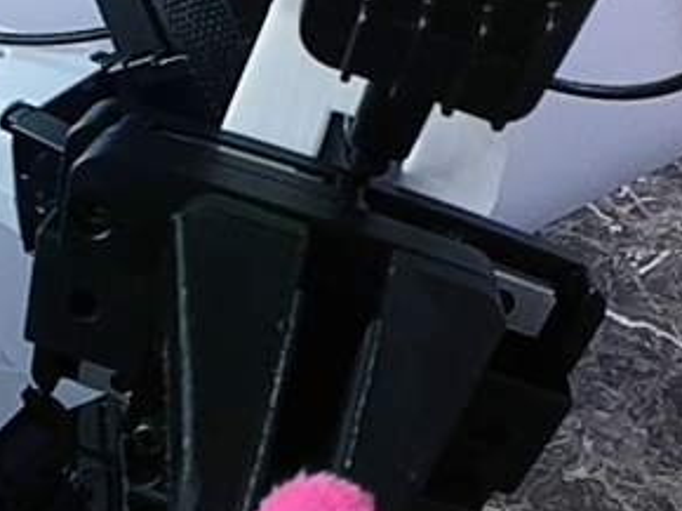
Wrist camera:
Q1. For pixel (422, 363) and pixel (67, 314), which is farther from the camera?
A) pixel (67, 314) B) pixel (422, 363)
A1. A

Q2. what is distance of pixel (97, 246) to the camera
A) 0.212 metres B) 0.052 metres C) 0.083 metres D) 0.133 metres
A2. D

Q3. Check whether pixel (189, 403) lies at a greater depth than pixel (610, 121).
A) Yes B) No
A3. B

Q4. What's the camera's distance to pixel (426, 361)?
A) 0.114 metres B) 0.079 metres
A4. A

